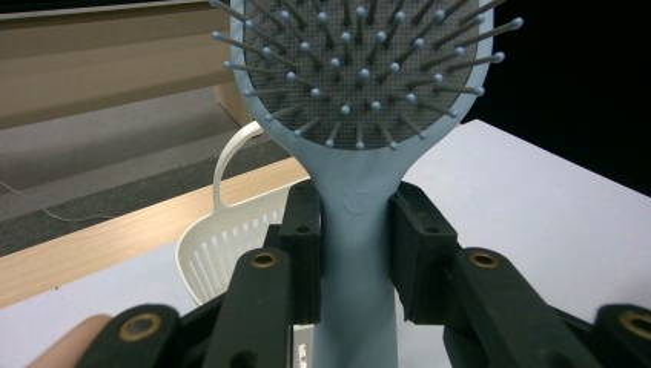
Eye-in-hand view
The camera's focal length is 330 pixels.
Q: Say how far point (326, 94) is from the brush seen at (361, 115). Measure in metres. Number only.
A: 0.010
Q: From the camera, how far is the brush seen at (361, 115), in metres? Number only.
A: 0.084
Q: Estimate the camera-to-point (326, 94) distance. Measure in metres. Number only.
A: 0.084
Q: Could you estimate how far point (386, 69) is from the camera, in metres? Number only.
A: 0.081
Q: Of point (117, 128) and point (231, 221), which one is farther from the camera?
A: point (117, 128)
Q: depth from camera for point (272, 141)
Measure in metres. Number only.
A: 1.844
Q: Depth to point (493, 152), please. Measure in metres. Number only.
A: 0.491
